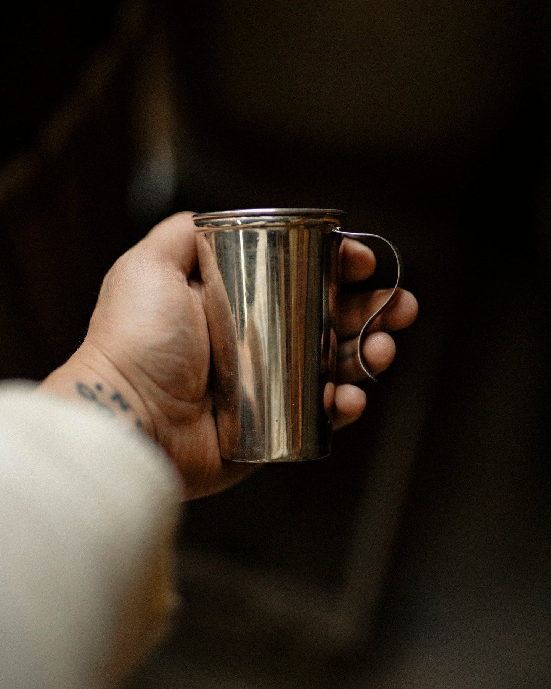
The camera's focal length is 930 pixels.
how far is it the silver metal cup at (274, 328) to the curved metal handle at (387, 301) -> 59 millimeters.
Say how far the cup rim at (270, 213) is from the spot at (217, 346). -> 74 millimeters.
From where this photo was taken, how far away is the cup rim? -> 409 millimeters.
The curved metal handle vs the spot at (412, 75), which is nearer the lens? -> The curved metal handle.
How far is the spot at (217, 346) from where the picture was taken? -> 445 millimeters.
What depth does the camera see the spot at (236, 31) at? -> 607 millimeters.
checking depth order, the spot at (42, 25) or the silver metal cup nearer the camera? -> The silver metal cup.
